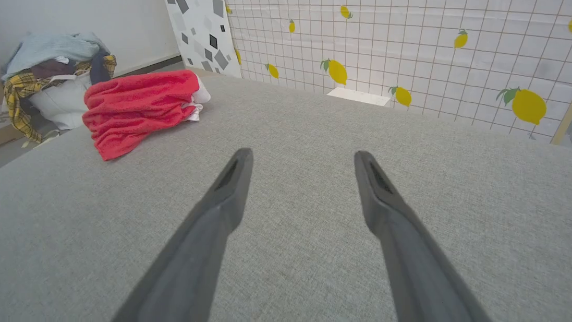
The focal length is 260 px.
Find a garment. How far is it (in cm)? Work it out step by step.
Pixel: (141, 105)
Endpoints: (89, 129), (197, 77)
Apparent size = √((197 - 89)² + (129 - 77)²) = 120 px
Actual size ≈ 16.6 cm
Depth = focal length · actual size / apparent size = 260 · 16.6 / 120 = 36.0 cm
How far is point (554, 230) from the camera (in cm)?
19.8
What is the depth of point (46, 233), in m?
0.254
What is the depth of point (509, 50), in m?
0.638
